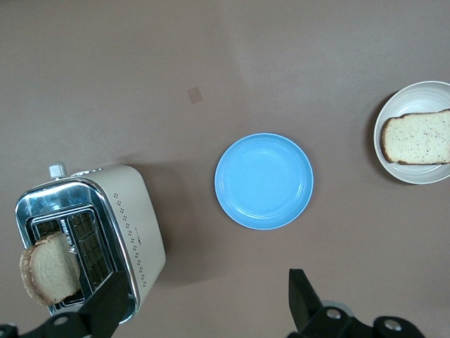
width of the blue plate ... 19.7 cm
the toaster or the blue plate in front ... the toaster
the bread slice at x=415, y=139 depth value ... 53.2 cm
